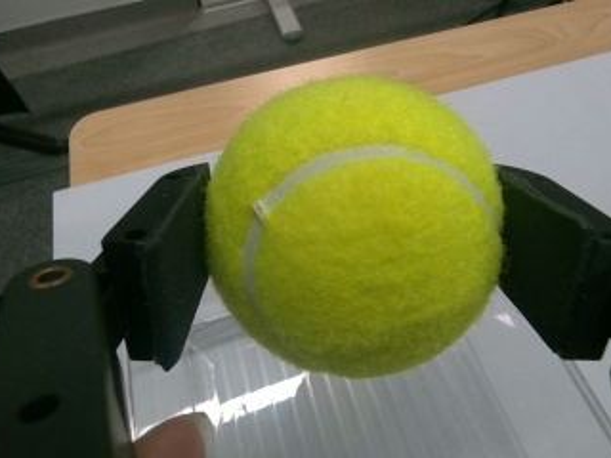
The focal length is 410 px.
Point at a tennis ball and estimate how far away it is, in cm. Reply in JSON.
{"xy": [354, 212], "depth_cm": 7.9}
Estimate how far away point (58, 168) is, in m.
1.123
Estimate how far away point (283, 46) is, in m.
1.427
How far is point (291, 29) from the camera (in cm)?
142.4
